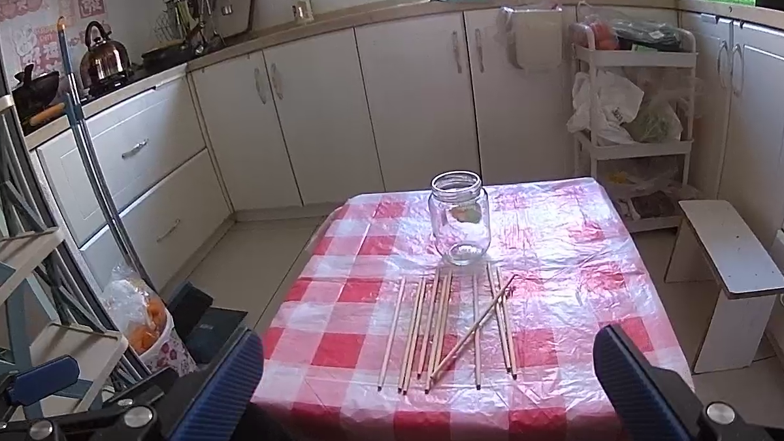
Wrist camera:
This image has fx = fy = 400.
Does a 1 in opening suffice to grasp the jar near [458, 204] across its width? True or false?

False

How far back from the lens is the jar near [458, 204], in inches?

Roughly 20.8 in

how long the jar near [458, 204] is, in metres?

Roughly 0.133 m

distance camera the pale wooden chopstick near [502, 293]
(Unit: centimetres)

Roughly 49.8 cm

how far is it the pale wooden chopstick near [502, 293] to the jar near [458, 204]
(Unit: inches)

Roughly 5.1 in

